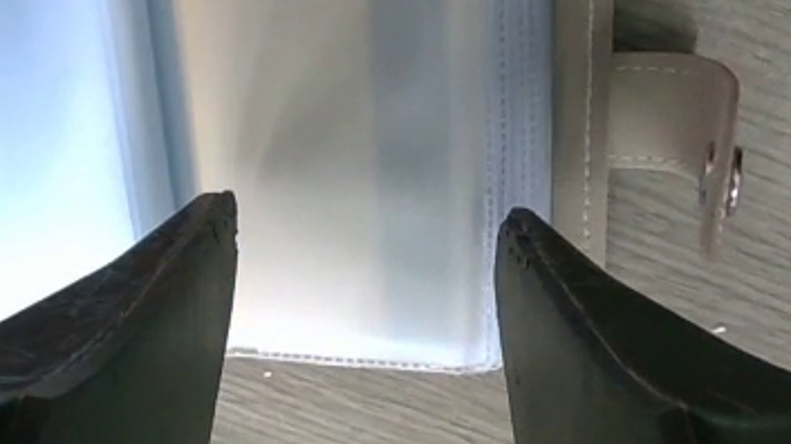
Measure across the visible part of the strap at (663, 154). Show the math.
True span ≈ 2.2 cm
Endpoints: (610, 154), (740, 154)
Span in the image = 740 - 610 = 130 px
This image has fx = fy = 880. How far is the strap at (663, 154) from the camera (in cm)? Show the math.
Distance from the camera = focal length × true span / span in the image = 880 × 2.2 / 130 = 14.9 cm
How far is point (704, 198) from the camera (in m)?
0.154
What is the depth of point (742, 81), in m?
0.150
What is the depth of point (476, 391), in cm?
18.1
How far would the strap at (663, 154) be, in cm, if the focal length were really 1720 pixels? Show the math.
Distance from the camera = focal length × true span / span in the image = 1720 × 2.2 / 130 = 29.1 cm
